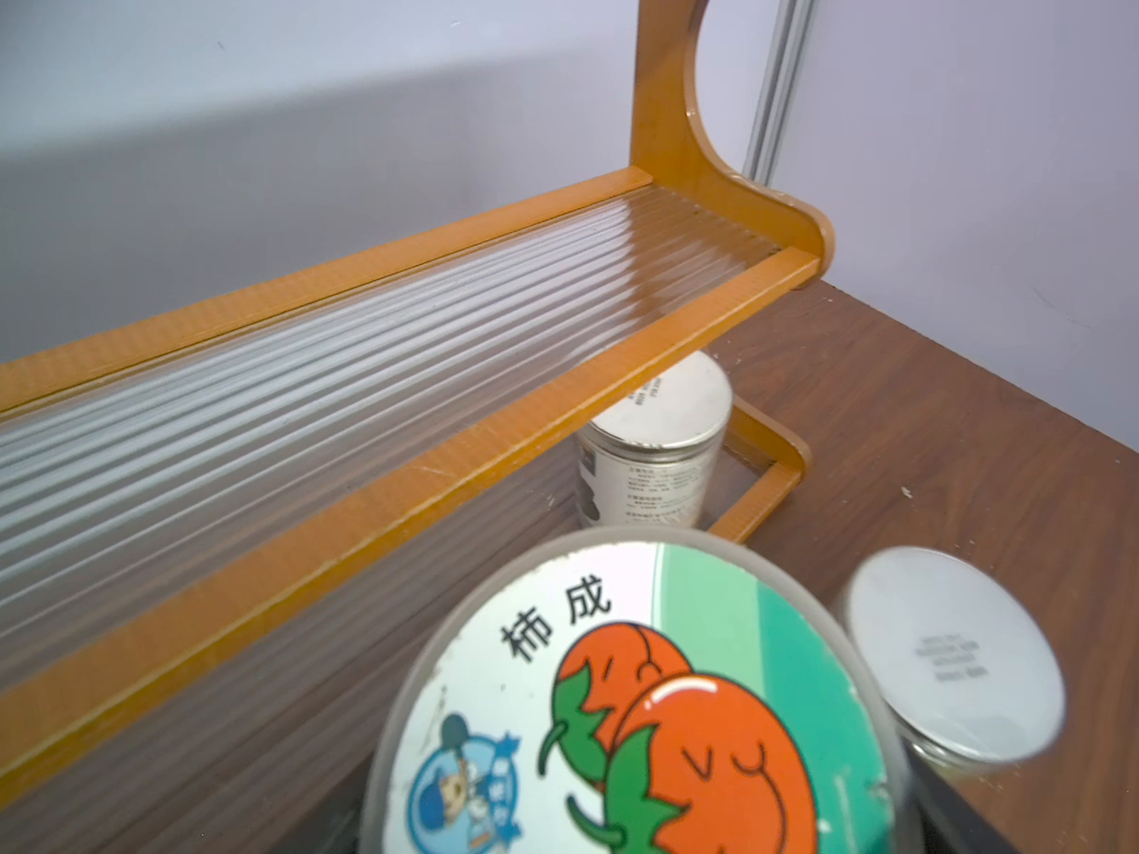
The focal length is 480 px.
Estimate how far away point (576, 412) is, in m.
0.17
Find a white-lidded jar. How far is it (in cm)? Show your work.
Position in the image: (653, 440)
Endpoints: (577, 438), (722, 439)
Size in the image = √((722 − 577)² + (439 − 438)²) = 145 px
Physical size ≈ 7.3 cm
Depth = focal length × physical size / size in the image = 480 × 7.3 / 145 = 24.2 cm
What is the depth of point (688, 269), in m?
0.25
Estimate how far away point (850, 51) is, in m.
0.51
